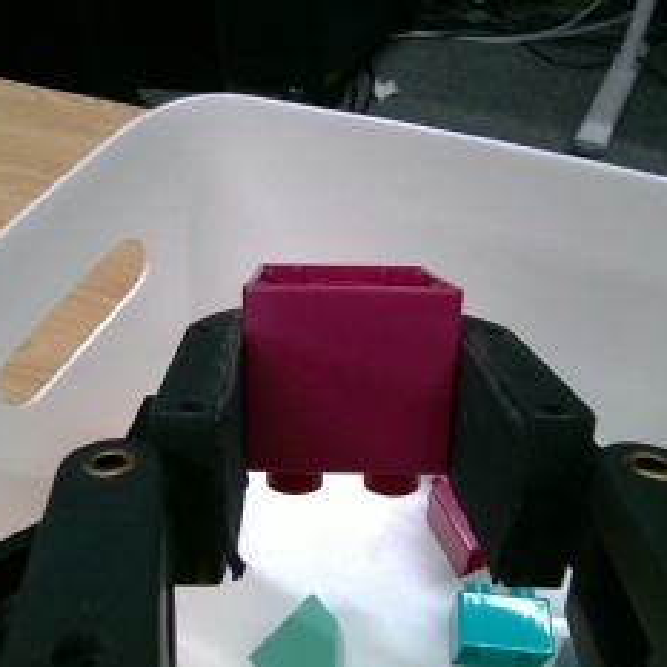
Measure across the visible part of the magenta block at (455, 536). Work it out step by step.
Real size ≈ 3.7 cm
Opposite edges: (431, 488), (472, 570)
Apparent size = sqrt((472 - 431)^2 + (570 - 488)^2) = 92 px
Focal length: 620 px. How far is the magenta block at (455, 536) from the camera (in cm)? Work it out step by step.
Distance = focal length * real size / apparent size = 620 * 3.7 / 92 = 24.9 cm
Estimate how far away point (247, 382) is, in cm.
9.8
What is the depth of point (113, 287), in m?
0.395
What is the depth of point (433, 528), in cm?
27.2
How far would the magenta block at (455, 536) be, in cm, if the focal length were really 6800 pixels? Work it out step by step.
Distance = focal length * real size / apparent size = 6800 * 3.7 / 92 = 273.5 cm
